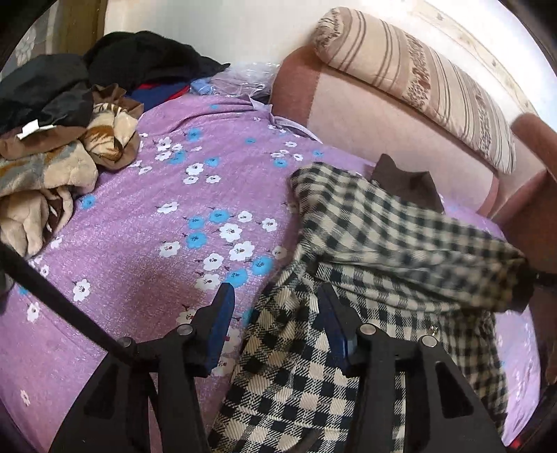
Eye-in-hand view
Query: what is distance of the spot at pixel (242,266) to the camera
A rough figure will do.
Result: about 209mm
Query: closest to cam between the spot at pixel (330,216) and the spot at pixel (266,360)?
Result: the spot at pixel (266,360)
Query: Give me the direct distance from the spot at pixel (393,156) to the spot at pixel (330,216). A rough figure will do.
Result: about 355mm
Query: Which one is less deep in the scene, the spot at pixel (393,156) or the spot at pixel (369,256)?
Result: the spot at pixel (369,256)
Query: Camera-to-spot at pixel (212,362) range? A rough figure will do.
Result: about 69mm
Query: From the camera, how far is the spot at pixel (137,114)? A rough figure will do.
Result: about 300mm
